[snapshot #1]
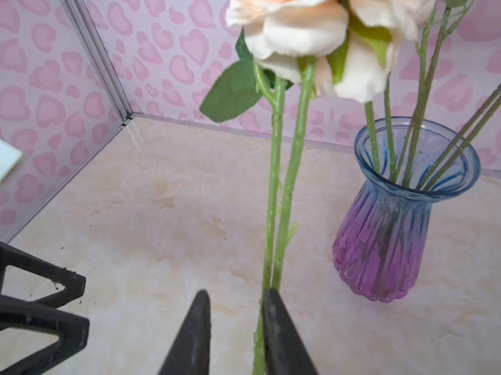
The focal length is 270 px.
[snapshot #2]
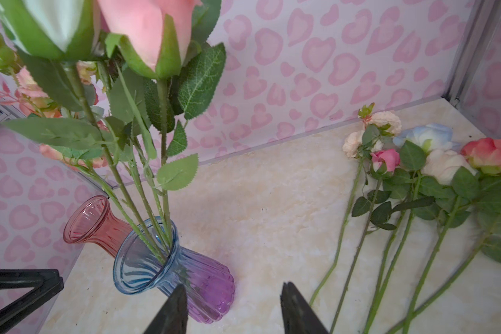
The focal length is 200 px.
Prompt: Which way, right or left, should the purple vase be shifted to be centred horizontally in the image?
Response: right

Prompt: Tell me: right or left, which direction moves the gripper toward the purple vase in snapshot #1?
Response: right

